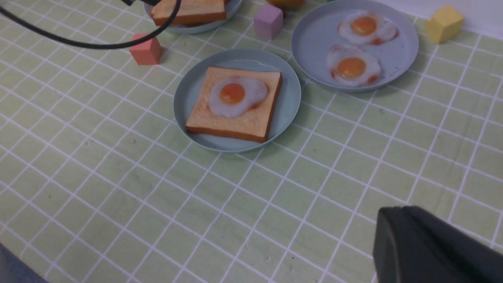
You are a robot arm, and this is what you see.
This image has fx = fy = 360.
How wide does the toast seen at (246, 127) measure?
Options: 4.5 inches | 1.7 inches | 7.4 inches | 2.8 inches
4.5 inches

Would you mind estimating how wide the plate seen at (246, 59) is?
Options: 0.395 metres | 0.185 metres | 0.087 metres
0.185 metres

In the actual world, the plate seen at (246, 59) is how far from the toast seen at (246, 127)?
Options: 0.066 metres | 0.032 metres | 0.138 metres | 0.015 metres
0.138 metres

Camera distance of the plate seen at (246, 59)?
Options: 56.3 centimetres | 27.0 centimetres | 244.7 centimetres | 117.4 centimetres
56.3 centimetres

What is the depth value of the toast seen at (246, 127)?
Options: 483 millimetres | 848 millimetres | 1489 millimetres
483 millimetres

